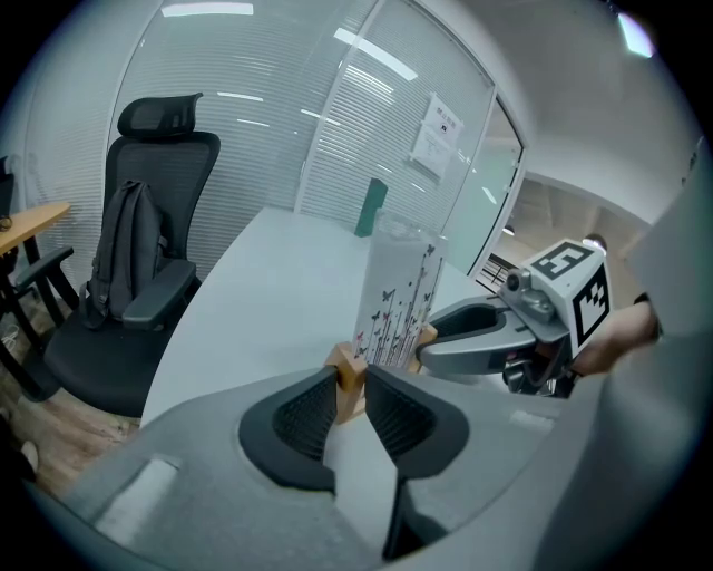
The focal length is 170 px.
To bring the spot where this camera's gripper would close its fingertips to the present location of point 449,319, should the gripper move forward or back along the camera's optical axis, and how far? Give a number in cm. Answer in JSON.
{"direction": "forward", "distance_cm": 6.5}

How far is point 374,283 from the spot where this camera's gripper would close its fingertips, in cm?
5.3

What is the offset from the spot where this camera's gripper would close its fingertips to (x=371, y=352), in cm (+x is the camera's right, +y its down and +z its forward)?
(0.5, -0.3, 0.6)

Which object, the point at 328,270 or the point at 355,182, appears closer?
the point at 328,270

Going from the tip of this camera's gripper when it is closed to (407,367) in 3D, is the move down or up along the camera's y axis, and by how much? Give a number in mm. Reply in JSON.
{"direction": "down", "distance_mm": 20}

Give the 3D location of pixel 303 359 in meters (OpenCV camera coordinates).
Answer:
(-0.048, 0.075, 0.153)

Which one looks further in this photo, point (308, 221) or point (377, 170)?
point (377, 170)

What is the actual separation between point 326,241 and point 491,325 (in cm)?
46.7

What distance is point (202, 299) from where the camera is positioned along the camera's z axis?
0.16 meters

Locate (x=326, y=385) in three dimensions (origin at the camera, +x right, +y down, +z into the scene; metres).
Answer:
(-0.016, 0.064, 0.095)

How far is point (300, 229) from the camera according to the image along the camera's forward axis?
0.54m

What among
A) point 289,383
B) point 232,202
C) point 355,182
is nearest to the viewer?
point 289,383

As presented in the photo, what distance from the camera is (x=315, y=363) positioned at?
0.15 metres

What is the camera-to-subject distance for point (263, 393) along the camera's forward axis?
7.0 centimetres

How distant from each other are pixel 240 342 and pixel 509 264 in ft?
8.55

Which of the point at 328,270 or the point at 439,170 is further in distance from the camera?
the point at 439,170

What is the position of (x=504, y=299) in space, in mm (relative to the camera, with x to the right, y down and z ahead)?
(166, 18, 148)

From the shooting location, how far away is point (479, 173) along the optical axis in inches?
42.06

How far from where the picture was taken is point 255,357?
13.4 cm

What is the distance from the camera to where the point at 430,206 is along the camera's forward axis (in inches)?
42.04

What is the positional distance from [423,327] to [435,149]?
1.22 metres

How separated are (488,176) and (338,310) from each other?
6.000 feet

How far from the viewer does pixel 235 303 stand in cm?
17.7

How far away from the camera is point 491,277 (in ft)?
8.19

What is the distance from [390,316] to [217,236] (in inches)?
37.47

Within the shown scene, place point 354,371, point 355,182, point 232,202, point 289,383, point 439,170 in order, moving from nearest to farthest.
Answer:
point 289,383
point 354,371
point 232,202
point 355,182
point 439,170

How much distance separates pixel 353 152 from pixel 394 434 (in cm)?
98.8
